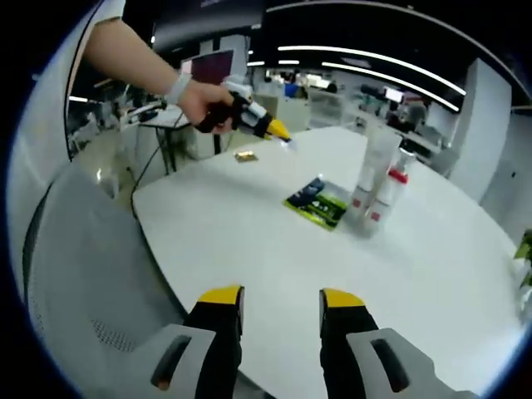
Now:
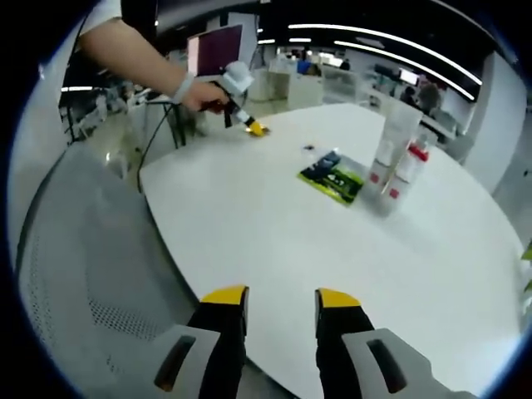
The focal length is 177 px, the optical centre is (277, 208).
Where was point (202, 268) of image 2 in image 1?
[195, 291]
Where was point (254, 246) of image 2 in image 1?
[243, 270]
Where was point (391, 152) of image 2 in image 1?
[372, 178]
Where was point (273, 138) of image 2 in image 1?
[261, 165]
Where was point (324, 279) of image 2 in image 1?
[310, 300]
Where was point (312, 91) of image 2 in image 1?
[300, 114]
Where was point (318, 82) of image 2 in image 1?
[305, 105]
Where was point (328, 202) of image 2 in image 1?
[313, 228]
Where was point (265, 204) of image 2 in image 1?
[253, 230]
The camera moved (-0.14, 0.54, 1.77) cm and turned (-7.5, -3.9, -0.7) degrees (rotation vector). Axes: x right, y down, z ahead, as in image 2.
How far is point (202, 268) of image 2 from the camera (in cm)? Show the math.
In image 1: (195, 291)
Lens distortion: too large to triangulate
Depth: about 20.2 cm
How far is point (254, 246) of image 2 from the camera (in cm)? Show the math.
In image 1: (243, 270)
Lens distortion: small
Corrected for the turn = (243, 270) rotated by (7.5, 3.9, 0.7) degrees = (256, 244)
Parallax in x = 256 - 254 = 2 px, too small to triangulate
Depth: about 23.0 cm
